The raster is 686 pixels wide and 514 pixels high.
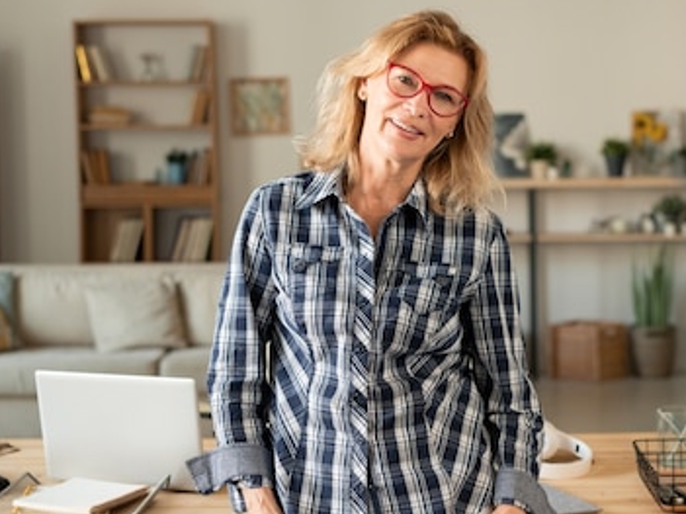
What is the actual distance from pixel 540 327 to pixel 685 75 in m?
1.81

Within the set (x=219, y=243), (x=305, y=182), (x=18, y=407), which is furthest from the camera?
(x=219, y=243)

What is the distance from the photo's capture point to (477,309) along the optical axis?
93.2 inches

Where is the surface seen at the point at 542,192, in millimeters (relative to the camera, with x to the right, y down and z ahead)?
(1265, -409, 9807)

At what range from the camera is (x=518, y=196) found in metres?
9.88

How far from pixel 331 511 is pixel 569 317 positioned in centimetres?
771

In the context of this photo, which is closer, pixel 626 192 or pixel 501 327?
pixel 501 327

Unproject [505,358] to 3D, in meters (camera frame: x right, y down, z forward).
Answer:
(0.25, 0.16, 2.37)

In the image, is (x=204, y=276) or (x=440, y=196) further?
(x=204, y=276)

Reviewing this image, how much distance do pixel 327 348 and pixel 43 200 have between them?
305 inches

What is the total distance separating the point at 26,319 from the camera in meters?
7.54

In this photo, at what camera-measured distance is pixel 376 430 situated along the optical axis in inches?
88.5

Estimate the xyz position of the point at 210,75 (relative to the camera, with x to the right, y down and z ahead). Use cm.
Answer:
(-81, -111, 949)

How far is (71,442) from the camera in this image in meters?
2.88

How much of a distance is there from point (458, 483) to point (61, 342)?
215 inches

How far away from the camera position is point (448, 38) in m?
2.29

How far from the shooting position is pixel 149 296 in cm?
732

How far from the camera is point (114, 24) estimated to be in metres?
9.60

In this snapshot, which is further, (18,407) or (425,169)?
(18,407)

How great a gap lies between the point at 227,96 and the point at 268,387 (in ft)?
24.5

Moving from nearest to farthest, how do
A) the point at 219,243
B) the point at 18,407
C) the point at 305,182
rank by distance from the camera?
the point at 305,182
the point at 18,407
the point at 219,243

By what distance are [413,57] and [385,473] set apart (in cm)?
61

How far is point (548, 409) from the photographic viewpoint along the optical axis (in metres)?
8.27
